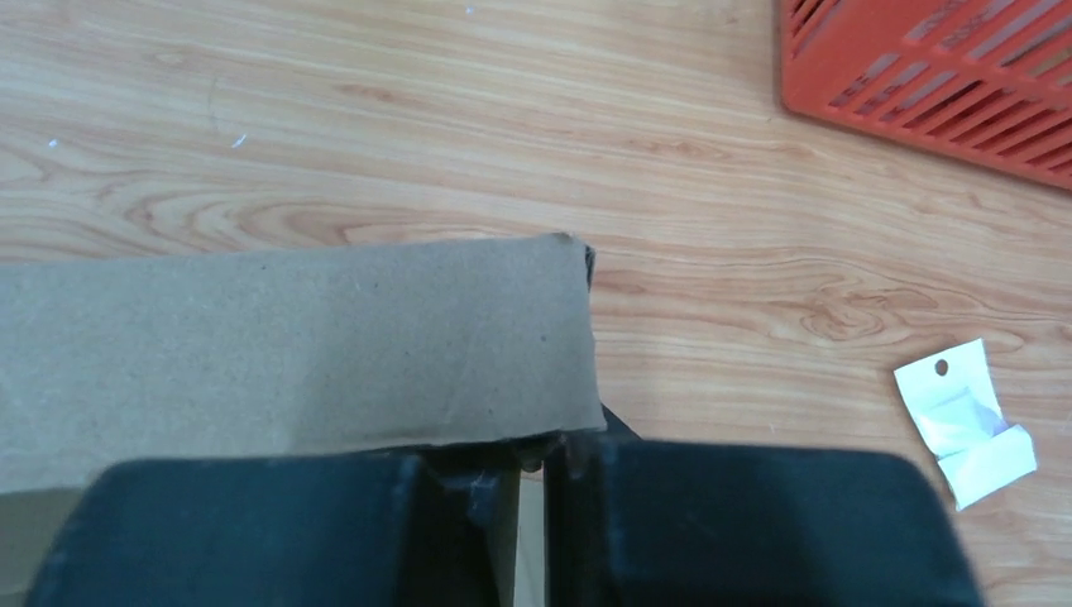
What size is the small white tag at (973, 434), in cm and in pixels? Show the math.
Actual size ~ 6.3 cm
Opposite edges: (934, 355), (1000, 487)
Size in pixels = sqrt((1000 - 934)**2 + (487 - 355)**2) = 148 px
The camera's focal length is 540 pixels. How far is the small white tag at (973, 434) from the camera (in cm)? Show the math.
Depth = focal length * actual size / size in pixels = 540 * 6.3 / 148 = 23.0 cm
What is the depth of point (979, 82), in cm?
24.3
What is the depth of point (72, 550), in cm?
3.1
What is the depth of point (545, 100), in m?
0.258
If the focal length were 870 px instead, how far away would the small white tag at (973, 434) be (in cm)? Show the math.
Depth = focal length * actual size / size in pixels = 870 * 6.3 / 148 = 37.0 cm
